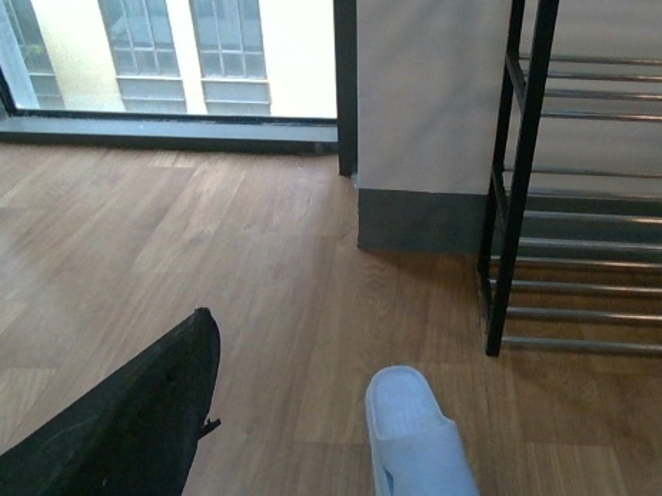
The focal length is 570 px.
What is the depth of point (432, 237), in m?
0.923
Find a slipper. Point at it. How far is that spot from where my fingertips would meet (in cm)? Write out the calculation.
Where the fingertips would meet: at (444, 328), depth ~ 10.2 cm
Slipper: at (428, 495), depth ~ 53.6 cm
Ahead = object depth - fingertip depth = 53.6 - 10.2 = 43.4 cm
Right of the fingertips ~ 2.3 cm
Down from the fingertips ~ 25.0 cm
Distance = sqrt(ahead**2 + right**2 + down**2) = sqrt(43.4**2 + 2.3**2 + 25.0**2) = 50.1 cm
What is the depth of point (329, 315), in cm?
80.9
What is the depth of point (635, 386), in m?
0.711
